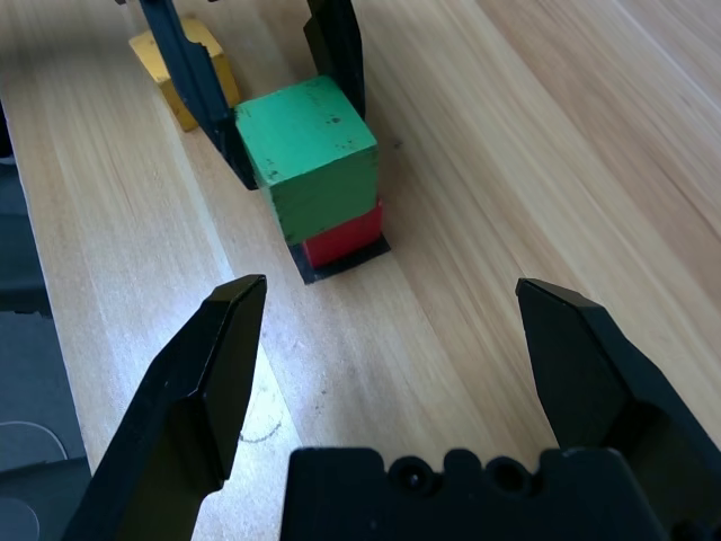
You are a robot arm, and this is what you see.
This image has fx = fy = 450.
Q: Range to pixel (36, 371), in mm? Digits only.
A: 1004
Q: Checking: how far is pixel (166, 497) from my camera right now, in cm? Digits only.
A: 7.2
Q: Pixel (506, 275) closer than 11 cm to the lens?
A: Nope.
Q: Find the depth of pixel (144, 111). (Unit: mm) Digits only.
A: 274
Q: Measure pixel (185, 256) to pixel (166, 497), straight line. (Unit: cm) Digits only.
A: 18.1
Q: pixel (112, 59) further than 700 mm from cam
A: Nope.
